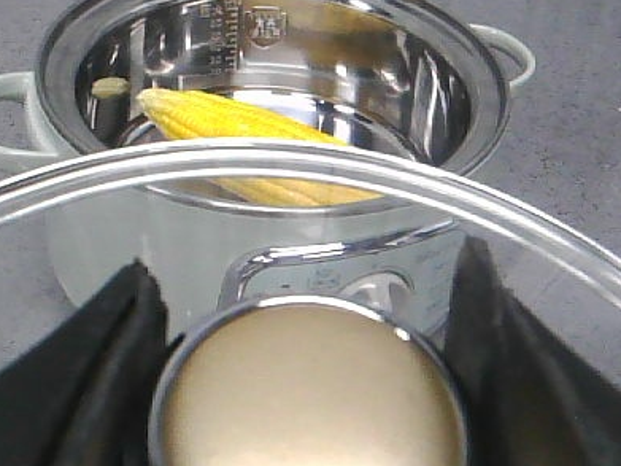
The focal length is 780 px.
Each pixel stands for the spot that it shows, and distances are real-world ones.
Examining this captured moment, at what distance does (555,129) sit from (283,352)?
0.545m

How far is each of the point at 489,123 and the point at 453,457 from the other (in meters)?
0.289

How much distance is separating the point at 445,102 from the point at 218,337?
1.114ft

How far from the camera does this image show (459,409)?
10.0cm

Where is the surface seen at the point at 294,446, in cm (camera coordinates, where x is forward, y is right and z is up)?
(9.4, -0.2, -2.4)

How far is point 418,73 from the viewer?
17.60 inches

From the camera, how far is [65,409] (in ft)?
0.273

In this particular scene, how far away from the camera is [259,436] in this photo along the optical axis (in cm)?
9.4

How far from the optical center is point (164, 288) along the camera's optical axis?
294 mm

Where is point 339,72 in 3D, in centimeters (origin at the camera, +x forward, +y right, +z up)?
(48.8, 1.8, 10.2)

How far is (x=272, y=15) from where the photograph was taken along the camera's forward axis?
0.478m

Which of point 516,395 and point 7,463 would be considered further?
point 516,395

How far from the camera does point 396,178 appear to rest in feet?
0.613

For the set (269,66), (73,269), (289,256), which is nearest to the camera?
(289,256)

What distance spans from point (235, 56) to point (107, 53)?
99mm

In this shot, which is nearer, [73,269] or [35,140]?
[35,140]

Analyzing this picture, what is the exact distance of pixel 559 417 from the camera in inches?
3.34

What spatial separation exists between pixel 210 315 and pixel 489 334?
0.124ft

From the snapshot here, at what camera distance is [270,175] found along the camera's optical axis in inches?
7.43

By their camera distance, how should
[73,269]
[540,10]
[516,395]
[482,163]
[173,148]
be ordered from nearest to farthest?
[516,395] < [173,148] < [482,163] < [73,269] < [540,10]

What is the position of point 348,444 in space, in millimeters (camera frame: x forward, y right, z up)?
(94, 4, -24)

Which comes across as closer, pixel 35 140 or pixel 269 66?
pixel 35 140
